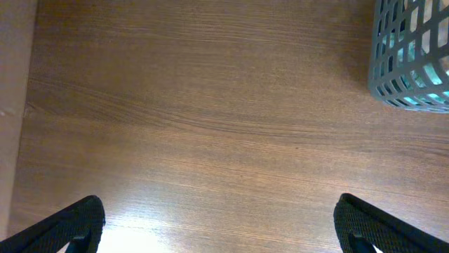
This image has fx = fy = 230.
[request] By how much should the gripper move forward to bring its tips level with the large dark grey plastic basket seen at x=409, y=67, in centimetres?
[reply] 17.7 centimetres
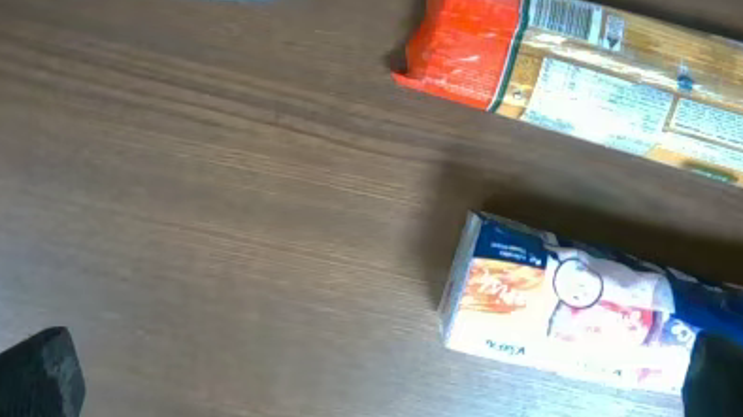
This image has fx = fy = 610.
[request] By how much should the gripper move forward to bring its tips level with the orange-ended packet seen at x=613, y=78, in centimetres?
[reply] 27.1 centimetres
